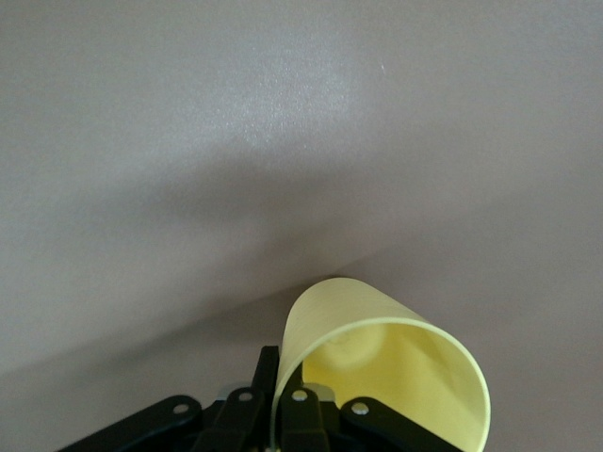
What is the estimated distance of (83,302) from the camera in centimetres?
20.3

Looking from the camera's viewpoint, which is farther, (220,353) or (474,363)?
(220,353)

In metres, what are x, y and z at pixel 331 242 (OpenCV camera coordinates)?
(0.015, 0.007, 0.209)

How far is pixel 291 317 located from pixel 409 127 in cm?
12.1

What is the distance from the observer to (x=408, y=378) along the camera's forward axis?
0.186 m

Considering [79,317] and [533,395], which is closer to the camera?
[79,317]

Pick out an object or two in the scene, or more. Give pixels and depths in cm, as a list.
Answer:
- cup (397, 367): 19.6 cm

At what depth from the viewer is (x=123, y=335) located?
0.688 feet

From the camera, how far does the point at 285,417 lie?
4.19 inches

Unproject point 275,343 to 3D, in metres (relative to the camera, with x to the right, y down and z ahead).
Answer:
(-0.017, 0.068, 0.220)

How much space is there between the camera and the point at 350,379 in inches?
8.19

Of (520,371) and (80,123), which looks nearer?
(80,123)

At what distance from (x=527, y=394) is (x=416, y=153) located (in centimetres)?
18.3

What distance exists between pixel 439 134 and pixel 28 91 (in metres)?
0.210

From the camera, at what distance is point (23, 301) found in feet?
0.650

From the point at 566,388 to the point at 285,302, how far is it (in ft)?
0.675

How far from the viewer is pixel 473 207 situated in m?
0.212

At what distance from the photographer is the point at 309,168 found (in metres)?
0.198
